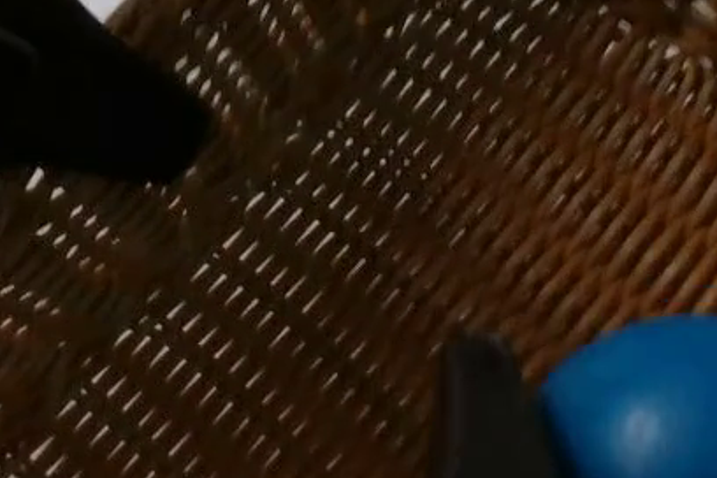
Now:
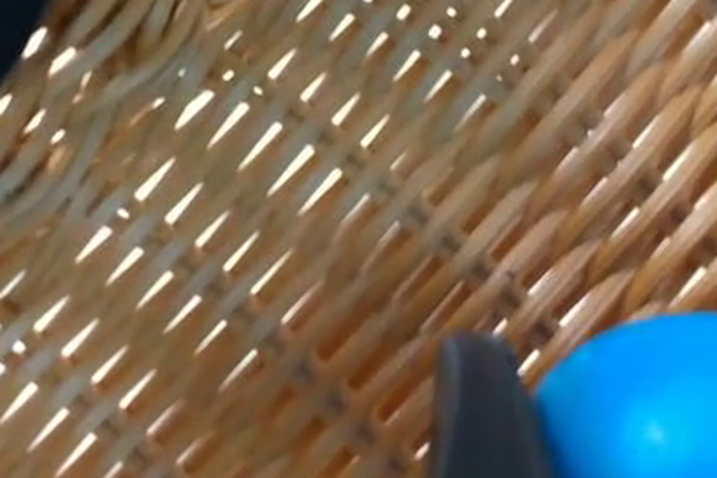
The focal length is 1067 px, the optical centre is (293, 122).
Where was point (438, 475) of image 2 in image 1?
on the gripper
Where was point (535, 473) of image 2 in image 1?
on the gripper
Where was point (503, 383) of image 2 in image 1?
on the gripper
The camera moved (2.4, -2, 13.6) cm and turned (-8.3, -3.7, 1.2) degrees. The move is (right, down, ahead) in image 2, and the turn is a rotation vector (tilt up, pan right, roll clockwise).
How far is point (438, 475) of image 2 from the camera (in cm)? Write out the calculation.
Same point in image 1: it moves with the camera, so can't triangulate
Depth by eye ≈ 8.7 cm
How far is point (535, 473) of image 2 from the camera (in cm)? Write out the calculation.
Same point in image 1: it moves with the camera, so can't triangulate
Depth by eye ≈ 8.8 cm
